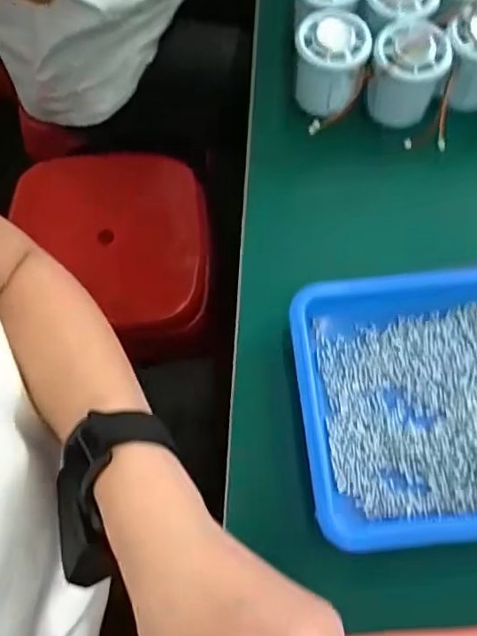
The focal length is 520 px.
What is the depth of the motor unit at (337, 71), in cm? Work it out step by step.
Endpoints: (332, 8), (332, 119)
Real size ≈ 8.9 cm
Size in the image = 119 - 8 = 111 px
Depth = focal length * real size / size in the image = 520 * 8.9 / 111 = 41.7 cm
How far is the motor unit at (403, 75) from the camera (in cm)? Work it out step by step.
Endpoints: (406, 20), (406, 130)
Real size ≈ 8.8 cm
Size in the image = 130 - 20 = 110 px
Depth = focal length * real size / size in the image = 520 * 8.8 / 110 = 41.6 cm
